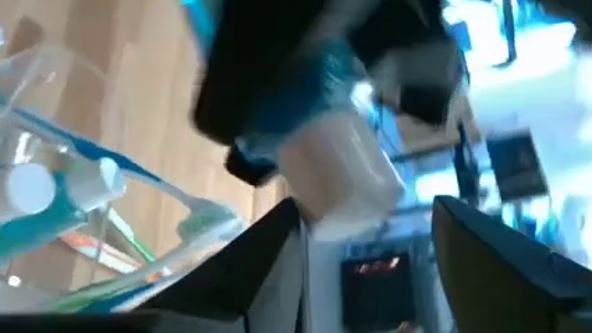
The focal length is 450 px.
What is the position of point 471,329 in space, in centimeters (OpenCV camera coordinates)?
(3.3, 3.0, 8.3)

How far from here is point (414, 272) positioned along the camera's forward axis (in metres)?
2.915

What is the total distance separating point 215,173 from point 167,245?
0.390 ft

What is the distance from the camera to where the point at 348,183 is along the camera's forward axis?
0.092 metres

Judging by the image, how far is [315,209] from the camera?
0.310 feet

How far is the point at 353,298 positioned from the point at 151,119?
110.78 inches

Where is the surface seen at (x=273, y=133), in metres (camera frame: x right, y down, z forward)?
(-0.005, -0.007, 0.096)

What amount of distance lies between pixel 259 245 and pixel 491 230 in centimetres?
4.2

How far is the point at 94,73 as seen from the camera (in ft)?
1.243

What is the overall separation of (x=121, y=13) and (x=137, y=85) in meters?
0.070

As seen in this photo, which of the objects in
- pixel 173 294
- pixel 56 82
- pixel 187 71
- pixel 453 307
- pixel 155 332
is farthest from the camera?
pixel 187 71

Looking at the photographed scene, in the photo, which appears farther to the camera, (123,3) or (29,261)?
(123,3)

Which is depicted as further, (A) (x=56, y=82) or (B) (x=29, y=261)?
(A) (x=56, y=82)

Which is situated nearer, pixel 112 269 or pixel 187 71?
pixel 112 269

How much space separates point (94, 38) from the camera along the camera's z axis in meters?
0.385

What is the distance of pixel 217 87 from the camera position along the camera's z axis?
0.309ft

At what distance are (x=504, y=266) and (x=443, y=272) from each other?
0.092 ft

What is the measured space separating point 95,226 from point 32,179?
0.154m

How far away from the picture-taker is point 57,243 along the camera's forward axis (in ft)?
1.045

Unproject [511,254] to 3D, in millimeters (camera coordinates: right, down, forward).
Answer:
(35, 14, 71)

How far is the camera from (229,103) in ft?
0.310

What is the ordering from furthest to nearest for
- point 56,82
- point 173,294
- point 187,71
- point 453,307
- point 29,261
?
point 187,71 → point 56,82 → point 29,261 → point 453,307 → point 173,294

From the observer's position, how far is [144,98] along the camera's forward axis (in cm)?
43.0
